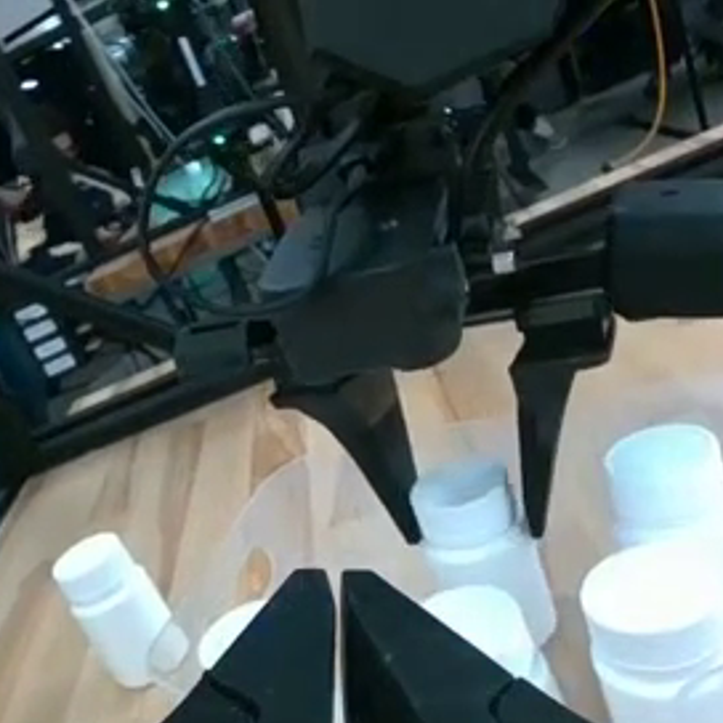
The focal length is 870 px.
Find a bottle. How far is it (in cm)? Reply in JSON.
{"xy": [477, 543], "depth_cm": 31.3}
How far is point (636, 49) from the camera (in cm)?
393.4
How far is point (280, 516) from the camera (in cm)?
51.5
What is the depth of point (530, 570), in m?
0.321
